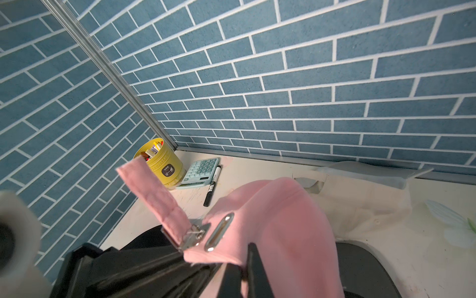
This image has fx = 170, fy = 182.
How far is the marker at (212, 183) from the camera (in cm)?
56.5
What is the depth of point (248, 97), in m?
0.460
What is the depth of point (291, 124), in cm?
46.8
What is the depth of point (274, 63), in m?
0.366
